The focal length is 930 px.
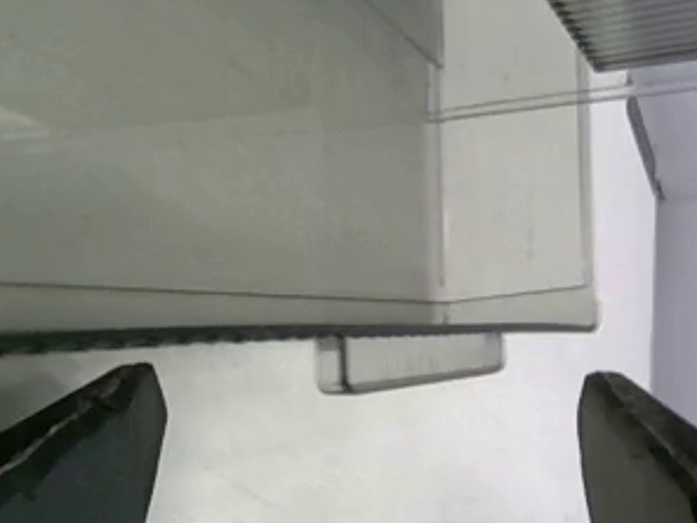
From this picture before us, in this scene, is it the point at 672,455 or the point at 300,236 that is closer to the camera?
the point at 672,455

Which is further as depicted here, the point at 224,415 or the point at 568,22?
the point at 568,22

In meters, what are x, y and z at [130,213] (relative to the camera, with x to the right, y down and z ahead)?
(-0.040, -0.009, 0.172)

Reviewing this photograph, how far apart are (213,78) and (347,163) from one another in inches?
2.35

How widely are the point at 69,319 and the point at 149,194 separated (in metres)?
0.032

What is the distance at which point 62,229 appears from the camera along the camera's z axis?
0.515 ft

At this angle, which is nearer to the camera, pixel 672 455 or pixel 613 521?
pixel 672 455

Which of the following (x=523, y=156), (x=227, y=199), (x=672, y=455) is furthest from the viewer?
(x=523, y=156)

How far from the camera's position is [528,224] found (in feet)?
0.920

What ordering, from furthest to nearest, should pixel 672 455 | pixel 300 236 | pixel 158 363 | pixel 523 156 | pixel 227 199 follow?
pixel 523 156
pixel 300 236
pixel 227 199
pixel 158 363
pixel 672 455

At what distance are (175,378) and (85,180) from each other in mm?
43

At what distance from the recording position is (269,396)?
209mm

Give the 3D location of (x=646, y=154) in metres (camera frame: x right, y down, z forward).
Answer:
(0.220, -0.079, 0.673)

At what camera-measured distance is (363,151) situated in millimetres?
257

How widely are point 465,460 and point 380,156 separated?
11.2cm

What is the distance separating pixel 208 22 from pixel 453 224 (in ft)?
0.455

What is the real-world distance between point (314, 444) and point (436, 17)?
0.506 feet

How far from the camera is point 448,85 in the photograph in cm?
31.4

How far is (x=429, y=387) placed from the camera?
291mm

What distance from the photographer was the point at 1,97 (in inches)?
5.80

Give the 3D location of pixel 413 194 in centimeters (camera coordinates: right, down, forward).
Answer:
(2.0, -2.1, 28.5)

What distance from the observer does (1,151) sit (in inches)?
5.78

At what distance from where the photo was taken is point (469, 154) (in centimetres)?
33.2
